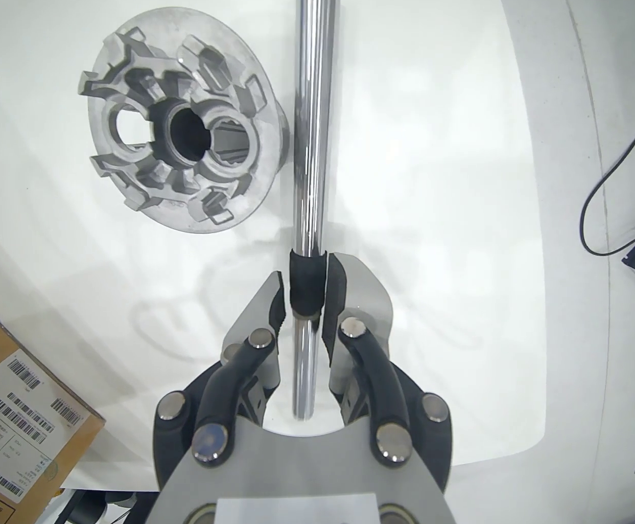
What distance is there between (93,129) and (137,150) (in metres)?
0.014

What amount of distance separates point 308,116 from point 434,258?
4.05 inches

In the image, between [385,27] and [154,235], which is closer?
[385,27]

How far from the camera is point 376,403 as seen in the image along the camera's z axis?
6.5 cm

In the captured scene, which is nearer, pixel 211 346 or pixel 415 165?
pixel 415 165

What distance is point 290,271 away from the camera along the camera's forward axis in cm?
11.8

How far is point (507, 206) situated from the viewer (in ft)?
0.412

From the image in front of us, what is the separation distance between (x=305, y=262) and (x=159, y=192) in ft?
0.204

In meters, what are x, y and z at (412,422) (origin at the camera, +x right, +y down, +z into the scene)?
(0.025, 0.043, 0.066)

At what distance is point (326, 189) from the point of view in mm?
106

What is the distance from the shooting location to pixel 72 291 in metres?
0.174

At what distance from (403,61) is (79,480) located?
691 millimetres

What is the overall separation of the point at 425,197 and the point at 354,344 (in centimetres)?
8.8

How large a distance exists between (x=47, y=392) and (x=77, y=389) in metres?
0.031

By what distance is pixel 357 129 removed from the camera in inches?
4.51

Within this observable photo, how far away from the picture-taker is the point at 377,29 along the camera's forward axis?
0.314 feet

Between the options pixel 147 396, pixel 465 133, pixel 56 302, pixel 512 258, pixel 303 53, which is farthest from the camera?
pixel 147 396

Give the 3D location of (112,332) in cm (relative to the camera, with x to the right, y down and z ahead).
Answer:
(-16.5, 5.7, 19.1)

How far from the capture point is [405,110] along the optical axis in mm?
109

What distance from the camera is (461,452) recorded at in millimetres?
227

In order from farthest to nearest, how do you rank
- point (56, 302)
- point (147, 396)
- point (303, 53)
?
point (147, 396) > point (56, 302) > point (303, 53)

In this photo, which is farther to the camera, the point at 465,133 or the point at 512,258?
the point at 512,258

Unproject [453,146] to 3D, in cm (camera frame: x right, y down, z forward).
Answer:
(6.4, -5.4, 11.5)
